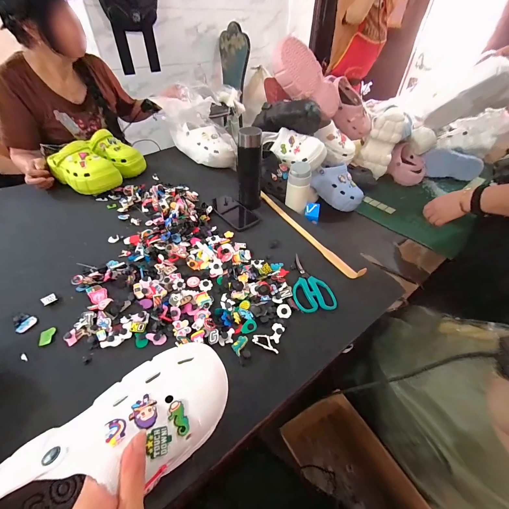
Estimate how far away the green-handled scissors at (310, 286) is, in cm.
54.0
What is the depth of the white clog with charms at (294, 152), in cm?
82.9
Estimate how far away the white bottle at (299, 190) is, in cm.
73.0
